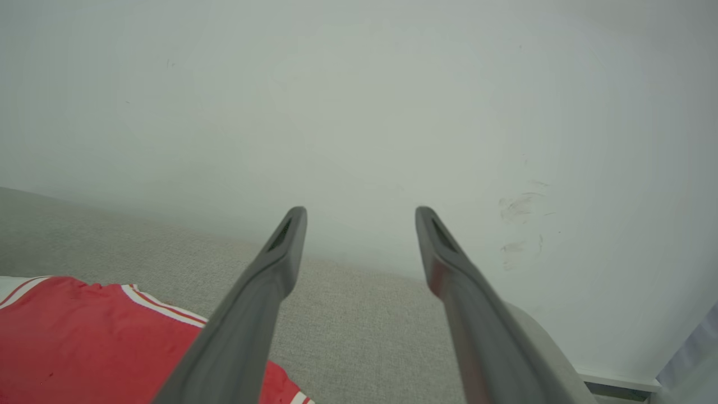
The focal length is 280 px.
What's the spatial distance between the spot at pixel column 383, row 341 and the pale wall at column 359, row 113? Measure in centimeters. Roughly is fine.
39cm

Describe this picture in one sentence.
Two grey gripper fingers point toward a grey fabric surface like a sofa, with a red and white garment on the left and a pale, slightly marked wall behind.

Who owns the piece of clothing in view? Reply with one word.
Unknown

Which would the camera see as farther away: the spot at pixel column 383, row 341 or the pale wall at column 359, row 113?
the pale wall at column 359, row 113

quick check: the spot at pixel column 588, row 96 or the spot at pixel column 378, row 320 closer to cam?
the spot at pixel column 378, row 320

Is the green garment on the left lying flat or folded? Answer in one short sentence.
The garment on the left is red with white trim, not green.

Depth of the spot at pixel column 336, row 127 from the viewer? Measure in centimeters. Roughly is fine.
53cm

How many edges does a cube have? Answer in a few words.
Twelve edges

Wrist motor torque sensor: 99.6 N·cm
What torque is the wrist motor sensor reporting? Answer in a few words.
99.6 N·cm

